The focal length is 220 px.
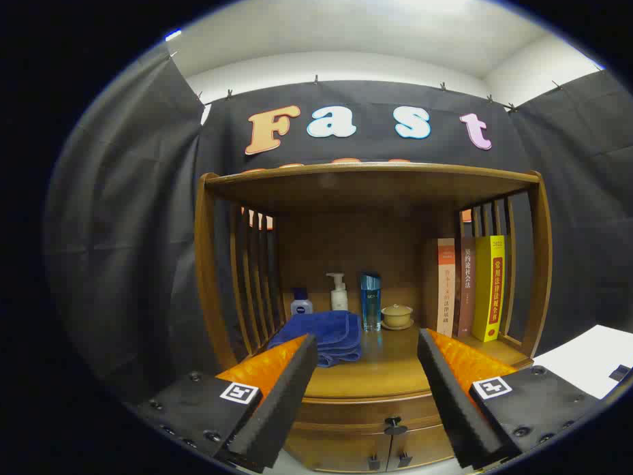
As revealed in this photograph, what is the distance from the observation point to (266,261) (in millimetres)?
547

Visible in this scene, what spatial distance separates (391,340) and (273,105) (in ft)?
4.173

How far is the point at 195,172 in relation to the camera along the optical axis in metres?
0.966

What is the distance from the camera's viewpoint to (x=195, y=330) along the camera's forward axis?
806 mm

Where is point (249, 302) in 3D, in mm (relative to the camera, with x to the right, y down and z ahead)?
(-145, 150, 435)

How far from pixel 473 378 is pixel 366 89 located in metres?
1.297

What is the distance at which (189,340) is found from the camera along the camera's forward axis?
0.762 m

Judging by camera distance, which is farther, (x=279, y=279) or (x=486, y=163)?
(x=486, y=163)

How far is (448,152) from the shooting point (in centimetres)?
82.3

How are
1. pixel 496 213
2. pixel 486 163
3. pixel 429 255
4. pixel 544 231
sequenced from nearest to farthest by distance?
1. pixel 544 231
2. pixel 496 213
3. pixel 429 255
4. pixel 486 163

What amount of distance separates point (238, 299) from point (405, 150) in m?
0.909

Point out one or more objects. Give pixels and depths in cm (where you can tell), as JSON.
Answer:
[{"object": "blue glass bottle", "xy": [370, 300]}, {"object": "wooden cabinet", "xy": [206, 266], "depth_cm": 30.5}, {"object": "shelf roof", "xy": [369, 173], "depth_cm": 28.7}, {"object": "folded blue towel", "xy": [324, 337], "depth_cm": 40.0}, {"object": "drawer", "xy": [366, 409], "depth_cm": 24.1}, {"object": "saucer", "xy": [396, 315], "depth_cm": 50.1}]

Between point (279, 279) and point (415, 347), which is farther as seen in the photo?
point (279, 279)

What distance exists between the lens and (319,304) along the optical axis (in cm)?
62.1

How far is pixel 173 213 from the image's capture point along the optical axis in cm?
85.2

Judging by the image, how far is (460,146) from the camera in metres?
0.816

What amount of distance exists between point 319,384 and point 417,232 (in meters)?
0.514

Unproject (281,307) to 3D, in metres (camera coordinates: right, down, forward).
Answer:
(-0.109, 0.228, 0.611)
